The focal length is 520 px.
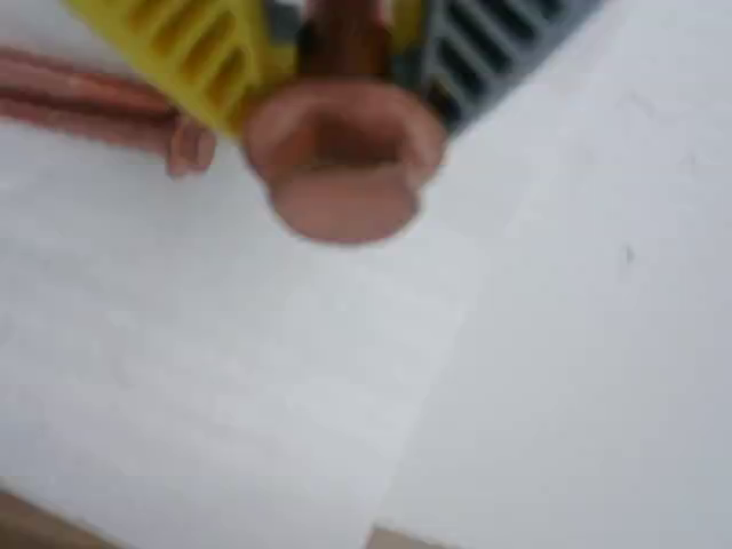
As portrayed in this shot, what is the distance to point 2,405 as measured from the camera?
0.626 ft

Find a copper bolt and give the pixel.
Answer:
[344, 161]
